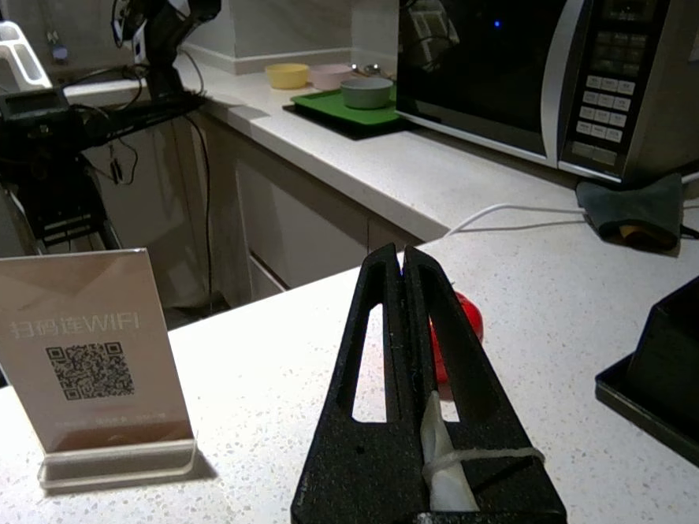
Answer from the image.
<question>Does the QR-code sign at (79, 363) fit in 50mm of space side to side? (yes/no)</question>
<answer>no</answer>
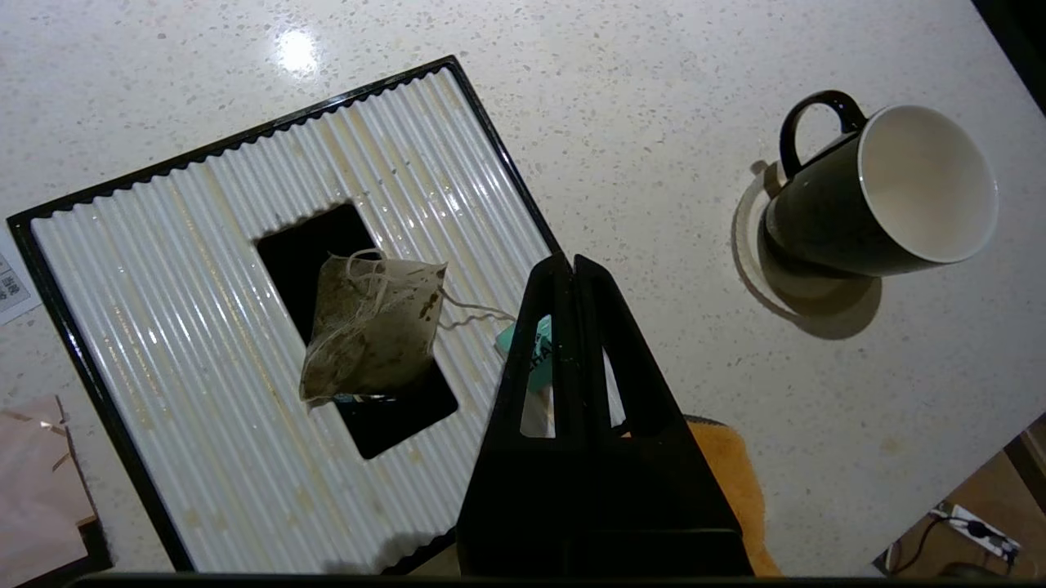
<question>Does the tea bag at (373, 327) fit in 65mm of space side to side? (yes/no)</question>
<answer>yes</answer>
